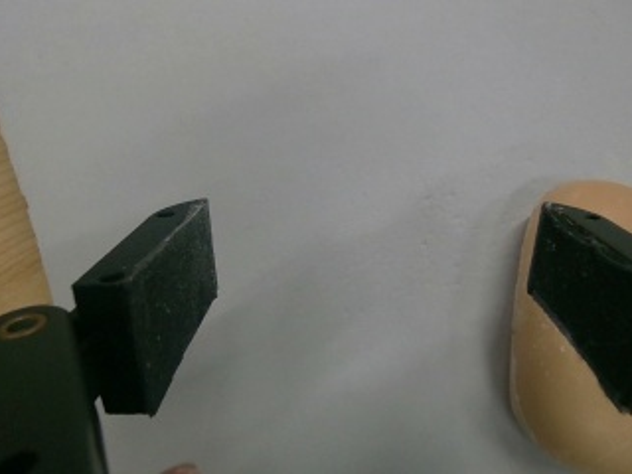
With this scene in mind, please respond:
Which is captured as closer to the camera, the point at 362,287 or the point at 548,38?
the point at 362,287

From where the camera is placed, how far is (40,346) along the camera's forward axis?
6.6cm

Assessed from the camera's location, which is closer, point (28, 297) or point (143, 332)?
point (143, 332)

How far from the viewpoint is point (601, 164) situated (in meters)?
0.162

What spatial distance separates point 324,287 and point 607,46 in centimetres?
17.3

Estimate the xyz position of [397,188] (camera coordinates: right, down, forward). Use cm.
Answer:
(3.0, -1.8, 15.4)

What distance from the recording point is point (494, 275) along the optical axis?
0.470ft

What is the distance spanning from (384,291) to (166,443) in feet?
0.253

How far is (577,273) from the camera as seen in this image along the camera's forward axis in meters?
0.083

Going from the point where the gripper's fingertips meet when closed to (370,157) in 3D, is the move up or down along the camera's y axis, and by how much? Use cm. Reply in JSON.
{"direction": "up", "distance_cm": 2.5}

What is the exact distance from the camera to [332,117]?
163 millimetres

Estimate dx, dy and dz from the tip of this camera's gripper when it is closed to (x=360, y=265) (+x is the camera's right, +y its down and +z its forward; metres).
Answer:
(0.003, 0.014, 0.035)

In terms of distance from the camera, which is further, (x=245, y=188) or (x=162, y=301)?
(x=245, y=188)

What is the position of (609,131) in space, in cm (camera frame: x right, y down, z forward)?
(12.1, -4.4, 16.8)

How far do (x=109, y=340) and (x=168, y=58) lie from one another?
0.132 meters

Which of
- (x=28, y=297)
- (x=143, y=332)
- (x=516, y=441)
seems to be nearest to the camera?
(x=143, y=332)

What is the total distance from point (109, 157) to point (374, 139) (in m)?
0.094

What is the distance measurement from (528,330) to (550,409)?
21mm

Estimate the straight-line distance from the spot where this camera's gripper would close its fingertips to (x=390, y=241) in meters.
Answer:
0.042

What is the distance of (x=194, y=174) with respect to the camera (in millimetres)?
152

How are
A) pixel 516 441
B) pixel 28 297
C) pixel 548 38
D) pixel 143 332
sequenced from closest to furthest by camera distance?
pixel 143 332 → pixel 516 441 → pixel 28 297 → pixel 548 38

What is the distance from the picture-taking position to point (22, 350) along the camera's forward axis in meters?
0.066

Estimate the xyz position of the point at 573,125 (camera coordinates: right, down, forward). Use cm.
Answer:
(10.6, -4.6, 16.8)

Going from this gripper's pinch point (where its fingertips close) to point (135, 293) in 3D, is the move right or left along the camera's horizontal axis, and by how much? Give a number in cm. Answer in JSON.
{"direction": "left", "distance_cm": 4.2}

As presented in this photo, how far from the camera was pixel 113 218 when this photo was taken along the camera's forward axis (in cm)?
14.5

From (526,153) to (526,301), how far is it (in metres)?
0.068

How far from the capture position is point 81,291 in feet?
0.235
